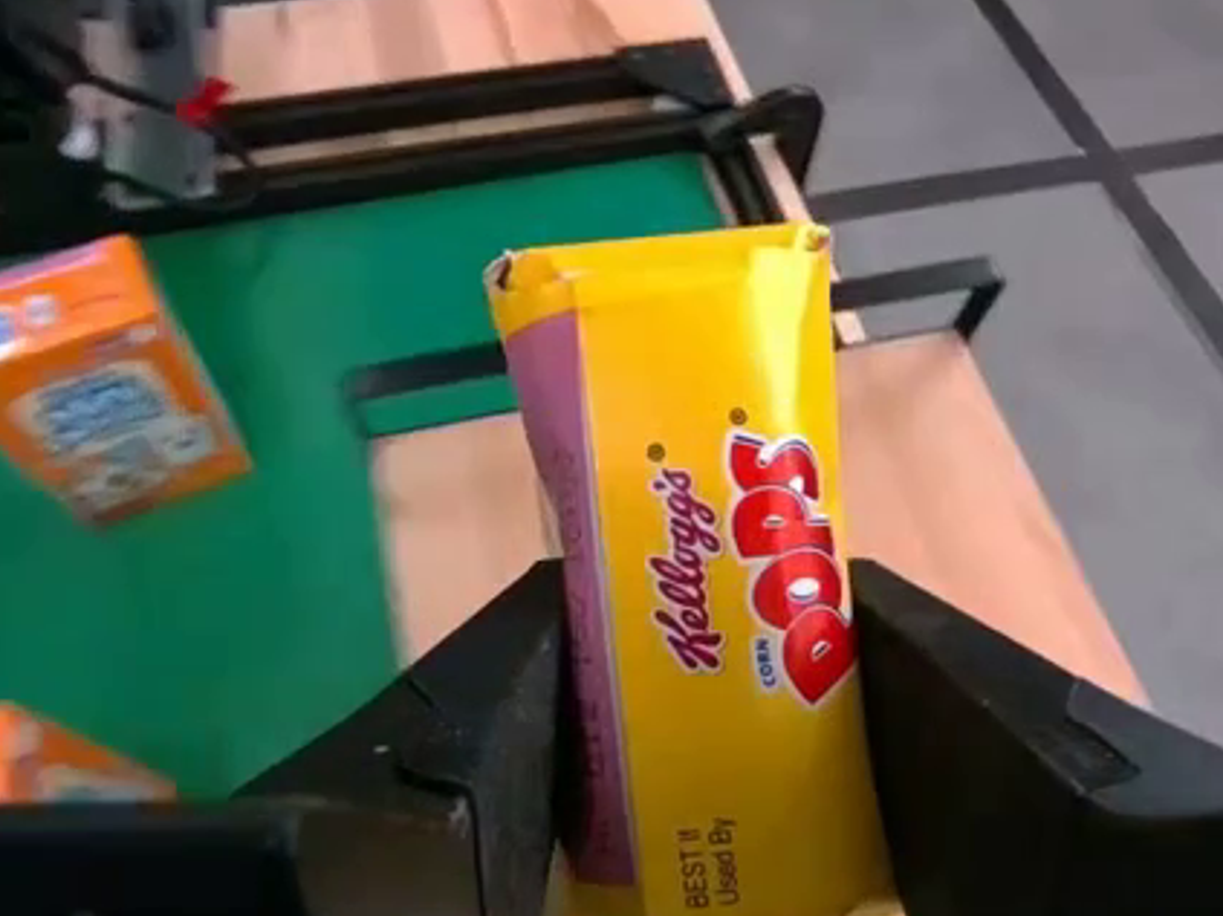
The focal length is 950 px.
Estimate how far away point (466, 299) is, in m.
0.49
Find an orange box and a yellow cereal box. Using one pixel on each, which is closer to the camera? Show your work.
Orange box: pixel (62, 365), depth ≈ 33.2 cm
Yellow cereal box: pixel (666, 330), depth ≈ 9.0 cm
Comparison: 9.0 < 33.2
Closer: yellow cereal box
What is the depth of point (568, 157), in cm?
53.8
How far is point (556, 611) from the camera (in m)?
0.09
